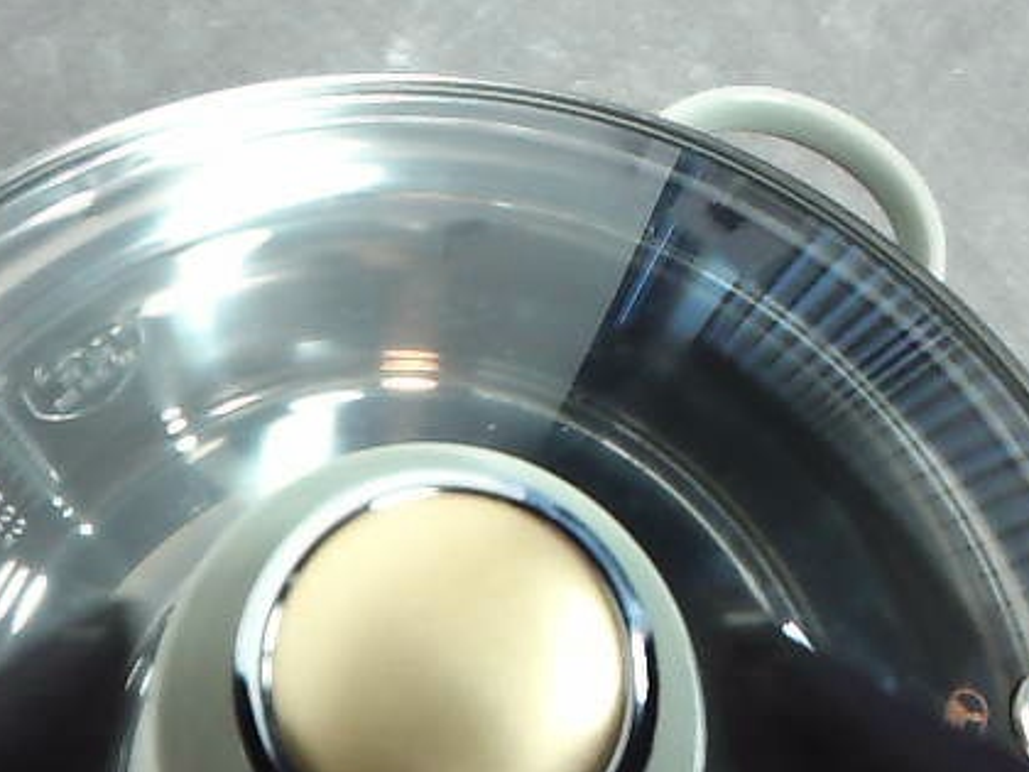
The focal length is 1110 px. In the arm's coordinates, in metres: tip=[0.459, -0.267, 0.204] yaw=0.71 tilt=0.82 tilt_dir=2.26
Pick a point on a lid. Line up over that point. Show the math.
Lid: at (243, 290)
Going straight down, the gripper lands at: (416, 628)
Gap right in the image ≈ -0.033 m
Gap up in the image ≈ 0.083 m
Image right, in the arm's axes = (cos(yaw), sin(yaw)) = (cos(0.71), sin(0.71)) = (0.758, 0.652)
Image up, in the arm's axes = (-sin(yaw), cos(yaw)) = (-0.652, 0.758)
Move = gap right × image right + gap up × image up = -0.033 × (0.758, 0.652) + 0.083 × (-0.652, 0.758) = (-0.079, 0.041) m
Goal = tip + move = (0.459, -0.267) + (-0.079, 0.041) = (0.380, -0.226) m
Distance to move = √((-0.079)² + 0.041²) = 0.089 m
Already lined up (within 0.02 m)? 0.089 ≥ 0.02, so no
